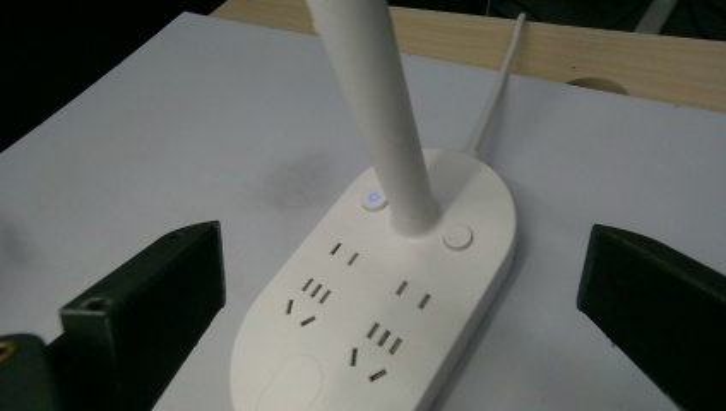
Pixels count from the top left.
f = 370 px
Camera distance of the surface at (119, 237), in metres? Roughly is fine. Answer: 0.30 m
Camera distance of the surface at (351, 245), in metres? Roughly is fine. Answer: 0.20 m
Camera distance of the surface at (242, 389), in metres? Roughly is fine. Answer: 0.17 m
